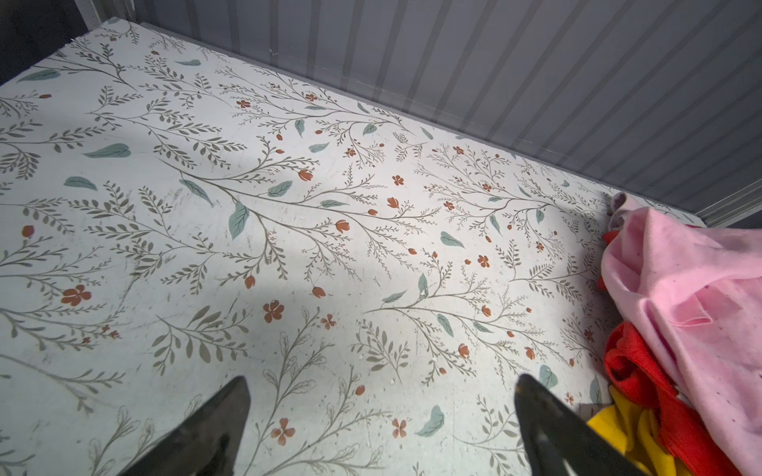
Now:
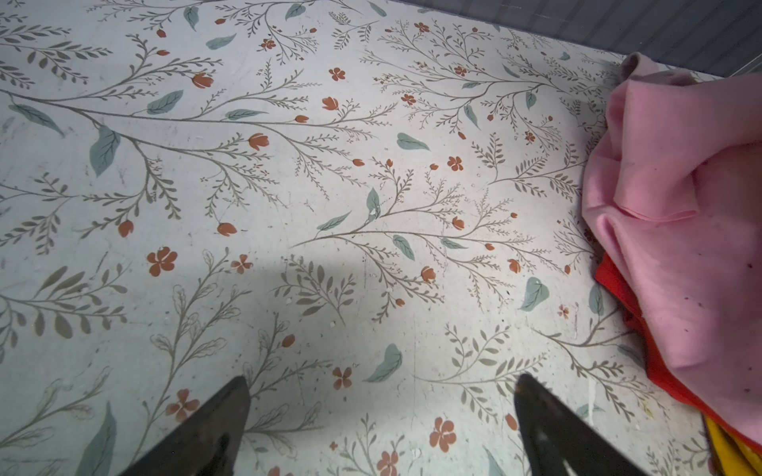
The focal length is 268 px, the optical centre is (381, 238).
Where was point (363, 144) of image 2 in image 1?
[416, 237]
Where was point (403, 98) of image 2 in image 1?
[444, 204]
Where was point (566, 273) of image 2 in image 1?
[570, 365]
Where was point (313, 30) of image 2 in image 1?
[382, 145]
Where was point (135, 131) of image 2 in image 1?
[259, 208]
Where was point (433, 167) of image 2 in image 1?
[467, 262]
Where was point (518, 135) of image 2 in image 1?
[531, 243]
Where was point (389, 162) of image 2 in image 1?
[435, 254]
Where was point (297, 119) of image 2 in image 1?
[369, 212]
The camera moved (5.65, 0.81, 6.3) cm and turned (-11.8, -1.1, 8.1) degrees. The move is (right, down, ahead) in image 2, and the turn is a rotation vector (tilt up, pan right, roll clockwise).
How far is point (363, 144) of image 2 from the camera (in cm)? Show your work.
In image 1: (416, 237)
Lens distortion: small
Without the rotation = (416, 237) rotated by (11.8, 1.1, -8.1) degrees = (418, 176)
Parallax in x = 418 - 363 = 55 px
Pixels from centre = 418 - 381 = 37 px
Depth = (focal length * move right - pixels from centre * move ahead) / parallax = (268 * 5.65 - 37 * 6.3) / 55 = (1514.2 - 233.1) / 55 = 1281.1 / 55 = 23.3 cm
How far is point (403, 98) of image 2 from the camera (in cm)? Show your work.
In image 1: (444, 204)
Lens distortion: small, but non-square pixels can throw off triangulation
Estimated depth ~ 27.1 cm
